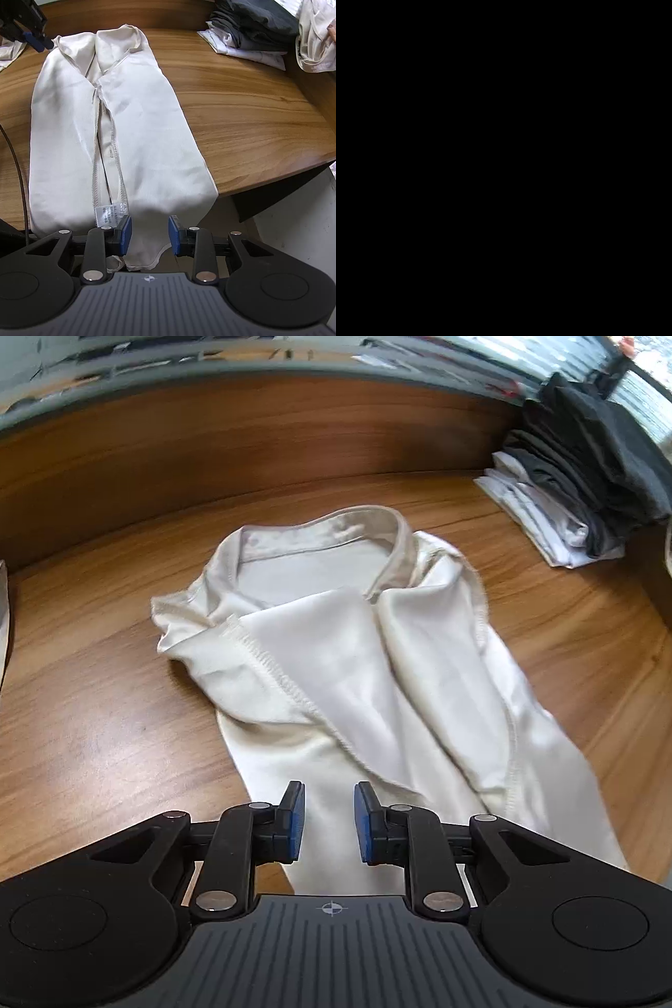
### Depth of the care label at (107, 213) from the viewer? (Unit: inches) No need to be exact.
8 inches

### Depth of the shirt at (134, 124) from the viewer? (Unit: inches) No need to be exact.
11 inches

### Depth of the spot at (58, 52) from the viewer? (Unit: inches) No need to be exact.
13 inches

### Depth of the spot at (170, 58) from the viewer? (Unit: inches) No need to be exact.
17 inches

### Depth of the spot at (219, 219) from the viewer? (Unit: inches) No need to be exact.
43 inches

